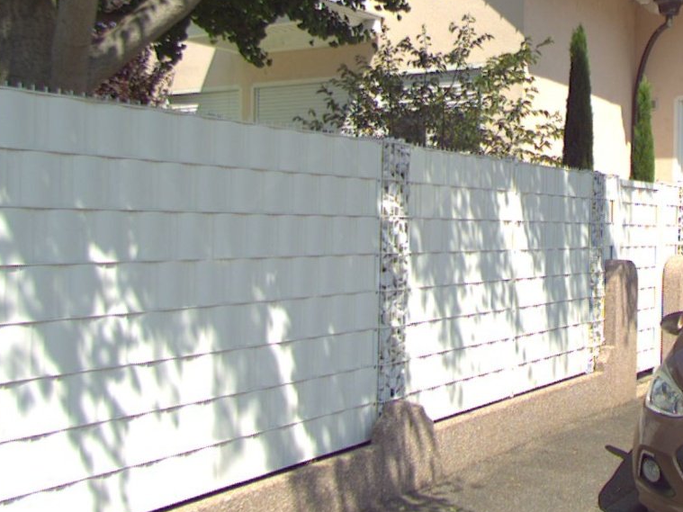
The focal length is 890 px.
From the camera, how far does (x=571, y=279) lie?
6935mm

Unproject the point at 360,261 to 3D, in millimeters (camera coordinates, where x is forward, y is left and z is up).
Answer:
(4876, -120, -26)

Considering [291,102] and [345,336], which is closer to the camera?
[345,336]

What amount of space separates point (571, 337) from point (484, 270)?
1.49m

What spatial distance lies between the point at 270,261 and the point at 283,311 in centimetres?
26

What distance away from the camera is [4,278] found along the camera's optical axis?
339cm

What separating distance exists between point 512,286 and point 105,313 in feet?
10.8

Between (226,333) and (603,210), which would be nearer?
(226,333)

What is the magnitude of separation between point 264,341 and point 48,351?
3.59 feet

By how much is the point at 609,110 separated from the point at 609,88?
0.34m

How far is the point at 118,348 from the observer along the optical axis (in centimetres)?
373

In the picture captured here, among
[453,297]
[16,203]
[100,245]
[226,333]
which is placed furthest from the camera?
[453,297]

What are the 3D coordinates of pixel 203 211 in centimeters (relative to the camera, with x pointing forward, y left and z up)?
(404, 58, 19)

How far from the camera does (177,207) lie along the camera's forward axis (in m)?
3.94

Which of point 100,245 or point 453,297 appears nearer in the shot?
point 100,245

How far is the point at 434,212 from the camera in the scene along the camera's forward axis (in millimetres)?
5422

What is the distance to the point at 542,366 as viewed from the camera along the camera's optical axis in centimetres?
658

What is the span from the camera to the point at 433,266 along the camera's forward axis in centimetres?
542

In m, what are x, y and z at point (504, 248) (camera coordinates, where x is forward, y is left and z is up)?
(6.12, -1.14, 0.05)

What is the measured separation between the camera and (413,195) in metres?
5.24

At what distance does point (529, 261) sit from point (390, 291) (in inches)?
68.4

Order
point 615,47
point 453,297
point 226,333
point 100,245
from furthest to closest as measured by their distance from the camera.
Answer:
point 615,47 > point 453,297 > point 226,333 > point 100,245

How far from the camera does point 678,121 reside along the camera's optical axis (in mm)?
14105
